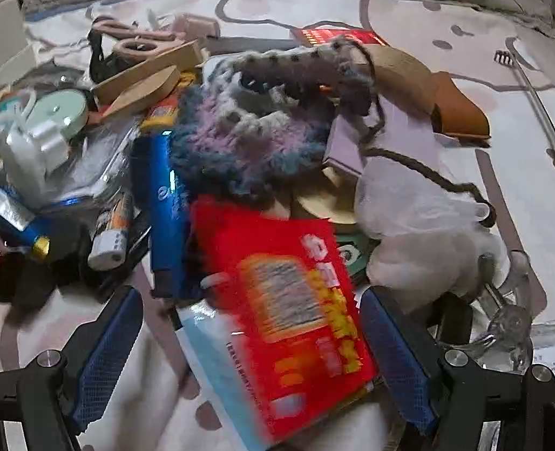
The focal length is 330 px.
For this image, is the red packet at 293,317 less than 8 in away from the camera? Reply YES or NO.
YES.

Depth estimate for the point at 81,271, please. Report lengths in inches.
Depth: 5.2 in.

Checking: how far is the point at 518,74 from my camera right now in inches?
About 10.5 in from the camera.

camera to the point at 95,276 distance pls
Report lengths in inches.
Approximately 5.4 in.

